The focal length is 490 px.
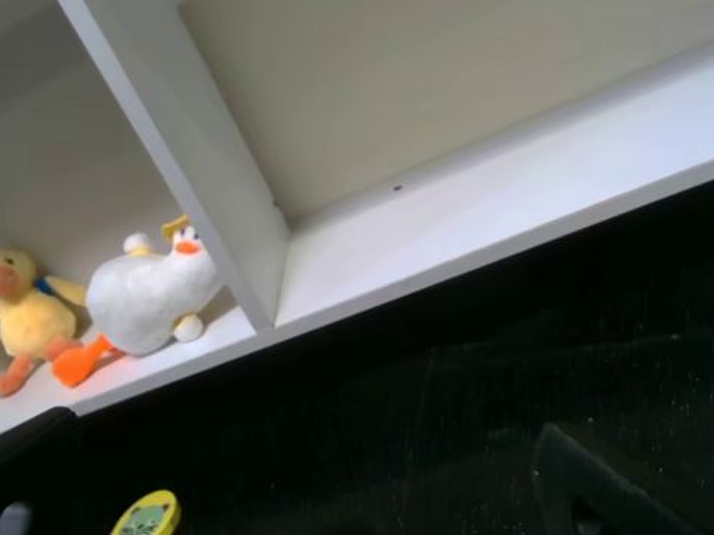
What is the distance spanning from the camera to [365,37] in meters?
0.430

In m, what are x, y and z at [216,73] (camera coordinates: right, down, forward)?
(-0.125, -0.173, 0.425)

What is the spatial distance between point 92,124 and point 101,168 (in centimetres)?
3.9

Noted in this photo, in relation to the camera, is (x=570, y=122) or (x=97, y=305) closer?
(x=97, y=305)

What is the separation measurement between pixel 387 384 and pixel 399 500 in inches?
3.91

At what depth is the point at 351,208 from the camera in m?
0.459

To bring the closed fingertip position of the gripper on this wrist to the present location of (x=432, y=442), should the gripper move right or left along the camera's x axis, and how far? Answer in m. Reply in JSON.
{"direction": "right", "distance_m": 0.055}

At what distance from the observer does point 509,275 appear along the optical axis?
1.396 ft

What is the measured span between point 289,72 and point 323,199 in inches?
4.96

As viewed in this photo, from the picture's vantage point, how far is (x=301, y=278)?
37.1cm

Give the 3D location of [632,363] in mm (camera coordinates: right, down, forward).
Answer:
(164, 58, 305)

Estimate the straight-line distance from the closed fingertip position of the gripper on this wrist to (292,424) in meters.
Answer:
0.287

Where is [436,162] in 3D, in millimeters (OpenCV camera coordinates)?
(75, -100, 472)

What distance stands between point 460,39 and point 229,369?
372mm

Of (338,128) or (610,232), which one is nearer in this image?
(610,232)

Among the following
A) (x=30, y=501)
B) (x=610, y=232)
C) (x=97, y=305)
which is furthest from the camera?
(x=610, y=232)

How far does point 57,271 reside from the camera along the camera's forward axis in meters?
0.459

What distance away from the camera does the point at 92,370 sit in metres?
0.372

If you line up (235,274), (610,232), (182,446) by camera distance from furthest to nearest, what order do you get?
(610,232) > (182,446) > (235,274)

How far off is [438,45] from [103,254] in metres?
0.369

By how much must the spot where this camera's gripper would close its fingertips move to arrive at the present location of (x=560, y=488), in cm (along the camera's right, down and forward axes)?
(4.6, 0.9, -0.6)

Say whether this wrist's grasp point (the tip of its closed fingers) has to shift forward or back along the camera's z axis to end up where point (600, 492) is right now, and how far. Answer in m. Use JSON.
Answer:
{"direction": "back", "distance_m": 0.017}

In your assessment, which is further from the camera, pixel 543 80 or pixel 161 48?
pixel 543 80

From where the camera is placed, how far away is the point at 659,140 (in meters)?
0.335

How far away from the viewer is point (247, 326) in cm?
33.5

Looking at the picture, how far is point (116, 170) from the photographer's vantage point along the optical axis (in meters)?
0.425

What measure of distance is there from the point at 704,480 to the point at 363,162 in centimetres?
35.3
